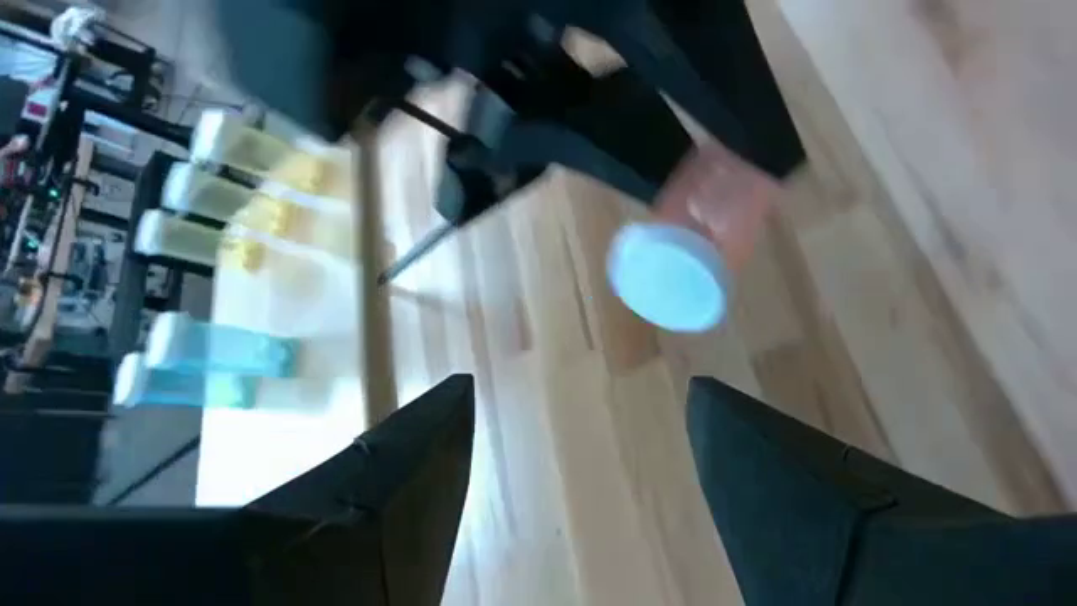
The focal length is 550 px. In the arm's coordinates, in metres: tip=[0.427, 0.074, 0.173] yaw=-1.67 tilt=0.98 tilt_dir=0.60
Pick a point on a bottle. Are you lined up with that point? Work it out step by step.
Bottle: at (679, 255)
Going straight down, the gripper lands at: (854, 452)
Error right in the picture: about 0.021 m, after correcting for the viewing angle (in raw pixels, the point is left of the landing spot)
Error up in the picture: about 0.026 m
Picture right, in the arm's axes = (cos(yaw), sin(yaw)) = (cos(-1.67), sin(-1.67)) = (-0.099, -0.995)
Picture up, in the arm's axes = (-sin(yaw), cos(yaw)) = (0.995, -0.099)
Move = error right * picture right + error up * picture up = 0.021 * (-0.099, -0.995) + 0.026 * (0.995, -0.099) = (0.024, -0.023) m
Target = tip + move = (0.427, 0.074) + (0.024, -0.023) = (0.451, 0.051) m
Length of the move = sqrt(0.024^2 + (-0.023)^2) = 0.033 m
Lined up (within 0.02 m)? 0.033 >= 0.02, so no
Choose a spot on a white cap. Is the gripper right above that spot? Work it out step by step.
White cap: at (132, 372)
Going straight down, the gripper lands at: (854, 452)
Error right in the picture: about -0.268 m
Error up in the picture: about 0.041 m
Picture right, in the arm's axes = (cos(yaw), sin(yaw)) = (cos(-1.67), sin(-1.67)) = (-0.099, -0.995)
Picture up, in the arm's axes = (-sin(yaw), cos(yaw)) = (0.995, -0.099)
Move = error right * picture right + error up * picture up = -0.268 * (-0.099, -0.995) + 0.041 * (0.995, -0.099) = (0.067, 0.263) m
Target = tip + move = (0.427, 0.074) + (0.067, 0.263) = (0.494, 0.337) m
Length of the move = sqrt(0.067^2 + 0.263^2) = 0.271 m
Lined up (within 0.02 m)? 0.271 >= 0.02, so no
